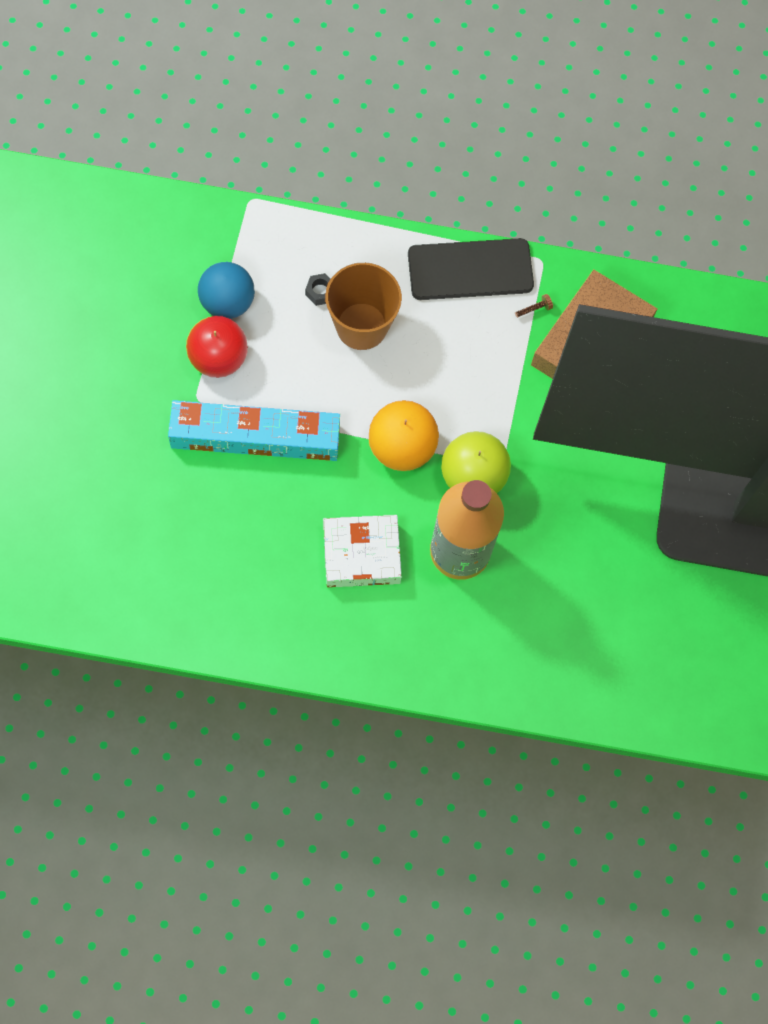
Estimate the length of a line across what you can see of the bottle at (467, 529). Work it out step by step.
Actual size ≈ 6.6 cm
Endpoints: (436, 520), (496, 538)
Size in pixels = √((496 - 436)² + (538 - 520)²) = 63 px
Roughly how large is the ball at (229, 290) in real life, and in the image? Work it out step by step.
Actual size ≈ 6.4 cm
Endpoints: (198, 290), (254, 290)
Size in pixels = 254 - 198 = 56 px
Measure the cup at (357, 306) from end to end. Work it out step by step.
Actual size ≈ 9.5 cm
Endpoints: (341, 340), (378, 266)
Size in pixels = √((378 - 341)² + (340 - 266)²) = 83 px
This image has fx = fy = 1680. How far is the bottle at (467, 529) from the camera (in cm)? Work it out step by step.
Distance = focal length × actual size / size in pixels = 1680 × 6.6 / 63 = 176.0 cm
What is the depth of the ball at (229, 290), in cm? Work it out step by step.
Distance = focal length × actual size / size in pixels = 1680 × 6.4 / 56 = 192.0 cm
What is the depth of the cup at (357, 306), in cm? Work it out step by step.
Distance = focal length × actual size / size in pixels = 1680 × 9.5 / 83 = 192.3 cm
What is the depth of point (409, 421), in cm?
187.4
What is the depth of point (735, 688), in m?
1.870
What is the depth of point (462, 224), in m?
2.868
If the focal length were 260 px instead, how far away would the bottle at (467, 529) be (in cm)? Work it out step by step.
Distance = focal length × actual size / size in pixels = 260 × 6.6 / 63 = 27.2 cm
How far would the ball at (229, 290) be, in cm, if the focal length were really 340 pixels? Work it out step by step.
Distance = focal length × actual size / size in pixels = 340 × 6.4 / 56 = 38.9 cm
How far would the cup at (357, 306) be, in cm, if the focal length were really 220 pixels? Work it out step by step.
Distance = focal length × actual size / size in pixels = 220 × 9.5 / 83 = 25.2 cm
